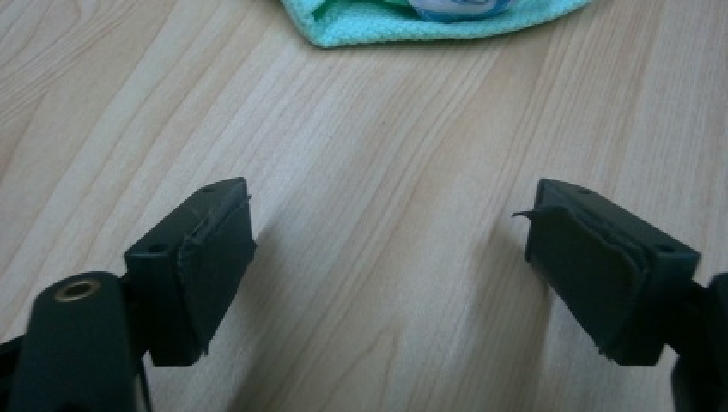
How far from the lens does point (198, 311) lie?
2.63 inches

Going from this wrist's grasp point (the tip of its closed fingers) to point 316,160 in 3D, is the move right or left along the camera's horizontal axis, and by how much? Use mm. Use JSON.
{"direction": "left", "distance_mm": 24}

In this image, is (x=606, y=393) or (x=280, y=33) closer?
(x=606, y=393)

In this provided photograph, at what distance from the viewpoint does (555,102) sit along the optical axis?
125 mm

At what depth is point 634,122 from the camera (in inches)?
4.81

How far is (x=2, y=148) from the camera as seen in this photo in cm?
11.5

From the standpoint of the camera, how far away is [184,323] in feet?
0.21

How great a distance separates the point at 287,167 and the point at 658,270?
92mm

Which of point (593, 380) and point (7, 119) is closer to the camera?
point (593, 380)

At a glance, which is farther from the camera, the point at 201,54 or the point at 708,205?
the point at 201,54

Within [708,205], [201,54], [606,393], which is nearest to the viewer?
[606,393]

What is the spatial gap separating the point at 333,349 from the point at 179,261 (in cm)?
4.8

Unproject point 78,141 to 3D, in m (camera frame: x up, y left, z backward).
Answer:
(0.020, 0.090, -0.116)

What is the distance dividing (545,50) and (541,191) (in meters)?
0.07

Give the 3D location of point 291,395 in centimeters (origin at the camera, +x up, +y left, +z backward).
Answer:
(-4.6, 1.8, -9.0)

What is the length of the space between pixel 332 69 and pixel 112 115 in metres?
0.07

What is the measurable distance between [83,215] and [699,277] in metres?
0.17

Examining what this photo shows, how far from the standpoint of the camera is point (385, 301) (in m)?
0.10

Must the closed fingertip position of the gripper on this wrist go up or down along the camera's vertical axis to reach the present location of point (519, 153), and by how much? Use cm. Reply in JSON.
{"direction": "up", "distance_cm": 1.8}

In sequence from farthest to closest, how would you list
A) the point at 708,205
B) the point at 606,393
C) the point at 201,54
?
the point at 201,54, the point at 708,205, the point at 606,393

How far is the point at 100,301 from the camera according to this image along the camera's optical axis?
58 millimetres

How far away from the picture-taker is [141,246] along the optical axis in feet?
0.20

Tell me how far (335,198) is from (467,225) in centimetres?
3.9

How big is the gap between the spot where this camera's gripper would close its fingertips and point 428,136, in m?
0.03

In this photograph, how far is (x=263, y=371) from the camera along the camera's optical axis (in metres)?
0.09

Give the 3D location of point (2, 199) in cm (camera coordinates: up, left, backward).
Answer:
(0.2, 10.6, -10.8)

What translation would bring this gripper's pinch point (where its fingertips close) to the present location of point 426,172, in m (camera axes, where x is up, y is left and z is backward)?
(0.012, -0.009, -0.002)
